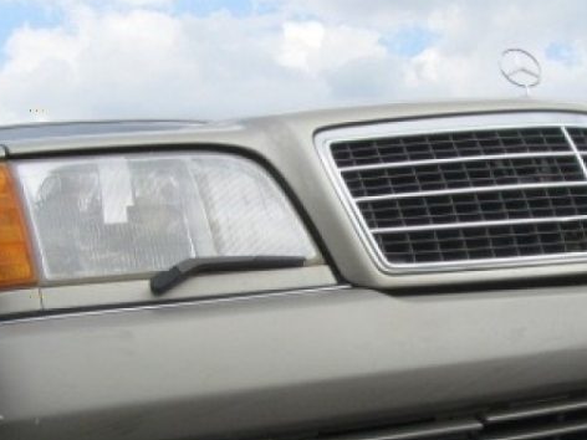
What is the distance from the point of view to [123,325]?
1935mm

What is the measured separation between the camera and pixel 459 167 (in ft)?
7.68

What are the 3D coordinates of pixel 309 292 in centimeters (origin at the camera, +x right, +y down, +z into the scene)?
(3, 14, 208)

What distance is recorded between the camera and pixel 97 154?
2.18 meters

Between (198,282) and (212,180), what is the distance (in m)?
0.25

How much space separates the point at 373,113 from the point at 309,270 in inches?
16.7

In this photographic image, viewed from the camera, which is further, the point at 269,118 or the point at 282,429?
the point at 269,118

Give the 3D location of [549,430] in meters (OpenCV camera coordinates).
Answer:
(0.49, 0.41, 2.12)

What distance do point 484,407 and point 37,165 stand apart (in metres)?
0.95

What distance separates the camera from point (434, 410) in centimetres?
199

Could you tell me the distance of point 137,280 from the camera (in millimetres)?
2040

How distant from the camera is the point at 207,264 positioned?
6.75ft

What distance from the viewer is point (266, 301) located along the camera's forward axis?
2.03 metres

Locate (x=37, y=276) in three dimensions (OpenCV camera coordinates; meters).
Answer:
(-0.45, 0.10, 2.03)

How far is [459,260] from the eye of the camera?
7.28 ft

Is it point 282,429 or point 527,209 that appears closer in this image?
point 282,429

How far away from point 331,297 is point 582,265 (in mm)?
582

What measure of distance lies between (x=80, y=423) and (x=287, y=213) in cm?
60

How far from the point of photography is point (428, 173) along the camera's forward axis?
2323 millimetres

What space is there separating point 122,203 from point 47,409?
458 mm
